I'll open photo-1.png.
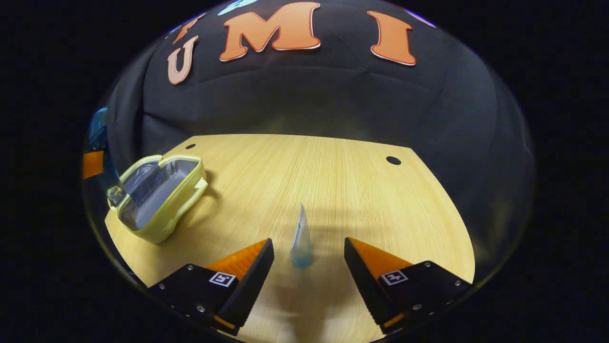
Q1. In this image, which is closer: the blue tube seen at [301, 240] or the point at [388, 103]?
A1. the blue tube seen at [301, 240]

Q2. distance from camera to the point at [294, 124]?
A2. 0.561 m

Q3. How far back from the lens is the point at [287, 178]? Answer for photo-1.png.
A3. 0.380 m

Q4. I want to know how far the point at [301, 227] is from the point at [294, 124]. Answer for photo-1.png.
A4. 0.448 m

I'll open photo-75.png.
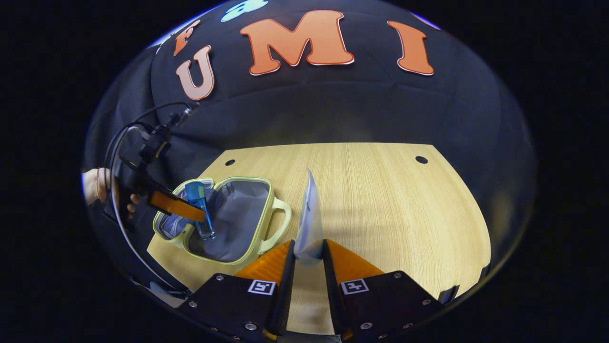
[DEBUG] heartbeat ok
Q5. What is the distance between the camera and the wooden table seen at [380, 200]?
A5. 0.386 m

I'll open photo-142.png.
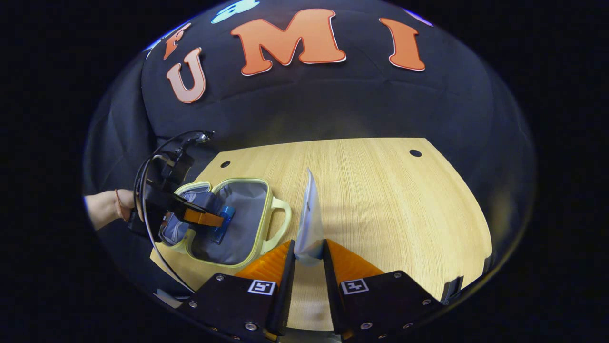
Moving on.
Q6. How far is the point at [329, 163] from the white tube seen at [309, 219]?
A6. 0.442 m

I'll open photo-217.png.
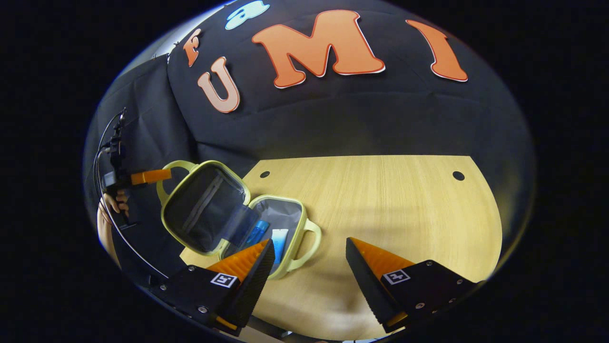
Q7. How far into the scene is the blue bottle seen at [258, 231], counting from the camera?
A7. 0.434 m

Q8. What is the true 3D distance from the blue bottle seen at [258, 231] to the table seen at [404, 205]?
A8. 0.452 m

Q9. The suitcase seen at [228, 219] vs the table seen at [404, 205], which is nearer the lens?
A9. the table

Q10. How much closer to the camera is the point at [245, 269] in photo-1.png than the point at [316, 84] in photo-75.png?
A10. 0.360 m

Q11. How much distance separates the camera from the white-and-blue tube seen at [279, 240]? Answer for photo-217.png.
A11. 0.407 m

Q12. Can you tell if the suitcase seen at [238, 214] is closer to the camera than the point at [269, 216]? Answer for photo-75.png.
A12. nope

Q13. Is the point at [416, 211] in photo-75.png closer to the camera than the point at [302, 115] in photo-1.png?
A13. yep

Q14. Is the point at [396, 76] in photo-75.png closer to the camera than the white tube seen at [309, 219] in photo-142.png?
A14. nope

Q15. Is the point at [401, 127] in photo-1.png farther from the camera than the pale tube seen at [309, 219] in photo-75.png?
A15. yep

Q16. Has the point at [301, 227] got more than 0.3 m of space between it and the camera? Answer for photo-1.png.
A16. nope

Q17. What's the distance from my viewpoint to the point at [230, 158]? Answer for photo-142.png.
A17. 0.721 m

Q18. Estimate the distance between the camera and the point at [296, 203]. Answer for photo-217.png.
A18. 0.440 m

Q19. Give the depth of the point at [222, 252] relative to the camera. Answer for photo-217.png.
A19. 0.345 m

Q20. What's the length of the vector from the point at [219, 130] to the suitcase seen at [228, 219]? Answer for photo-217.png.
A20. 0.600 m

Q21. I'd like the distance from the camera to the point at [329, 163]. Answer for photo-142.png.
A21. 0.551 m

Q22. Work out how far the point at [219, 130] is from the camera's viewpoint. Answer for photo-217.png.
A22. 0.746 m

